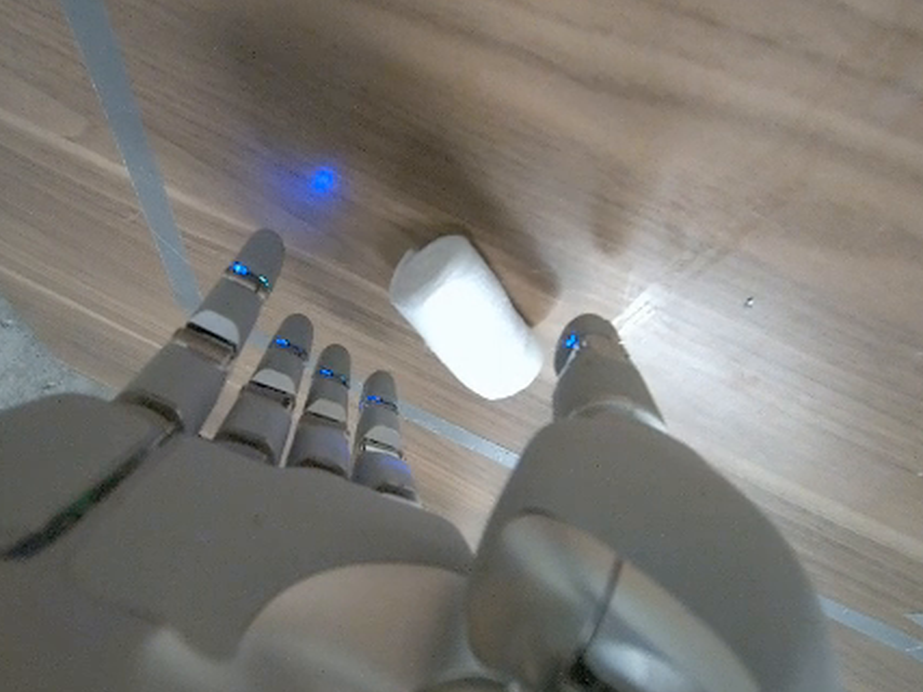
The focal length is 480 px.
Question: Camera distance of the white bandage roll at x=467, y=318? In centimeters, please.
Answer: Approx. 16.2 centimeters

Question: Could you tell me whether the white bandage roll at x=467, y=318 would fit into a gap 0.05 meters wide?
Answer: Yes

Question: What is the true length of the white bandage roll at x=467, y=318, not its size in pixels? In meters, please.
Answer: Approx. 0.061 meters

